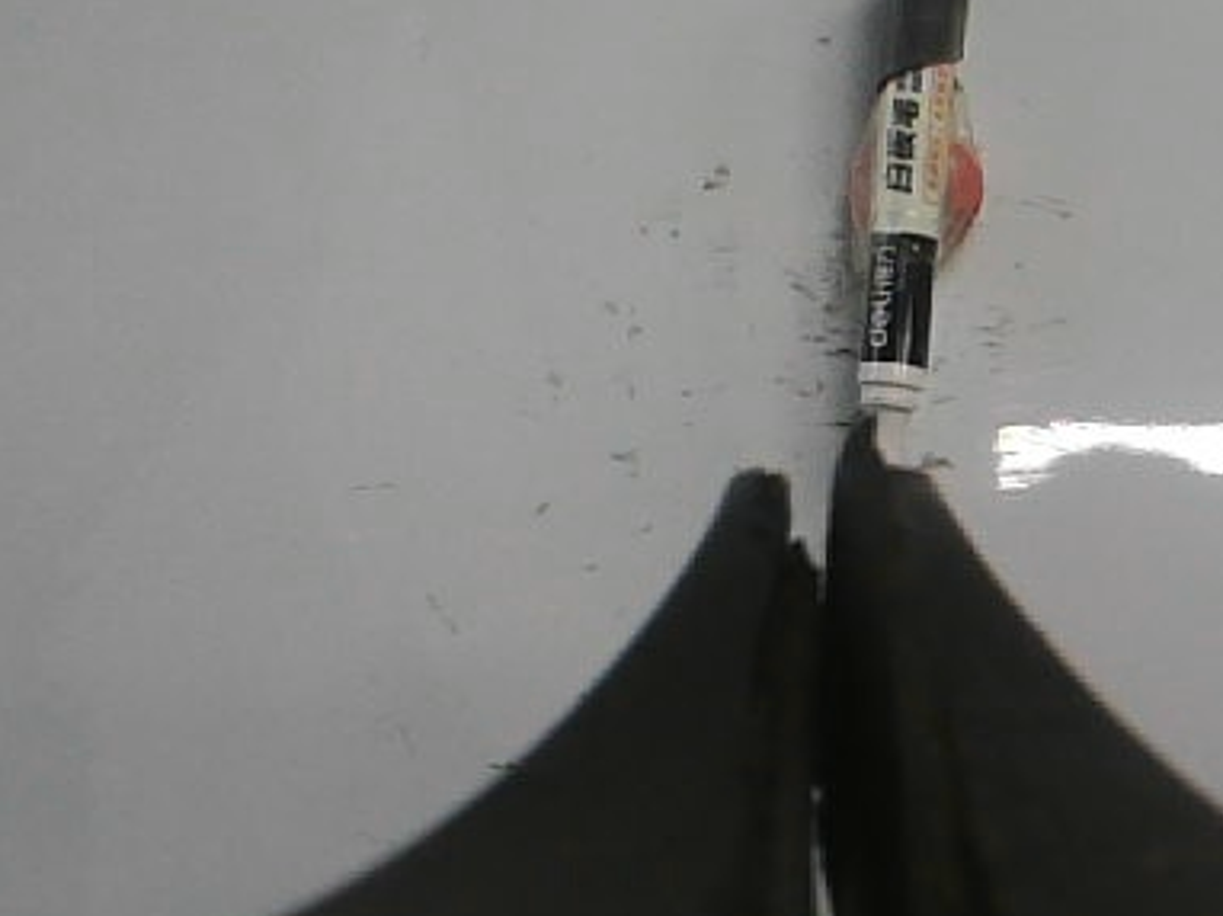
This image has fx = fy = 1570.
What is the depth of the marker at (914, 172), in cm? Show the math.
Actual size ≈ 2.8 cm
Opposite edges: (853, 172), (978, 172)
Size in pixels = 978 − 853 = 125 px
Distance = focal length × actual size ÷ size in pixels = 1570 × 2.8 ÷ 125 = 35.2 cm
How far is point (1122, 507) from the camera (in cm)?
34.2
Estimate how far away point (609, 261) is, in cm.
35.8
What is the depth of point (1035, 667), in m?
0.090
